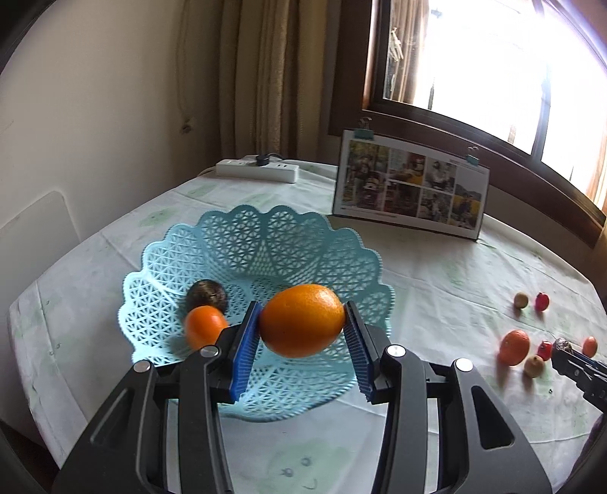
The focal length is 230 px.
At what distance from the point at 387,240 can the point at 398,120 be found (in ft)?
1.864

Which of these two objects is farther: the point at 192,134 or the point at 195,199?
the point at 192,134

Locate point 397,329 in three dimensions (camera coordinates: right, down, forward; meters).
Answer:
(0.093, 0.077, 0.202)

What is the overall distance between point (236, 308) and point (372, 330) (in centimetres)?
14.8

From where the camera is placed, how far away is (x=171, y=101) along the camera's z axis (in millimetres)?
553

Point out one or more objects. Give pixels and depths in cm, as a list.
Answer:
- blue lattice basket [262, 247]: 25.6 cm
- orange [302, 321]: 9.9 cm
- dark round fruit [207, 295]: 18.5 cm

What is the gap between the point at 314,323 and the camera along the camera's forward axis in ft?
0.328

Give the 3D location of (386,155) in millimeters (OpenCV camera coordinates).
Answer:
(136, -150, 333)

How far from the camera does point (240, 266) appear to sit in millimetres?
247

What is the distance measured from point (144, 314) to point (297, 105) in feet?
2.412

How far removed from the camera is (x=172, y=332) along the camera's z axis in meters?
0.162

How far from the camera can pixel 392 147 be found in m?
0.327

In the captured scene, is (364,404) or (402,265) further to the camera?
(402,265)

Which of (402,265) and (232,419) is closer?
(232,419)

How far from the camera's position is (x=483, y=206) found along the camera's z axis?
1.097ft

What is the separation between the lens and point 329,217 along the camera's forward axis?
0.367 m

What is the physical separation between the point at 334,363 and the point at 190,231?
18.7 cm

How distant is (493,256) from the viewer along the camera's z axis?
0.319m
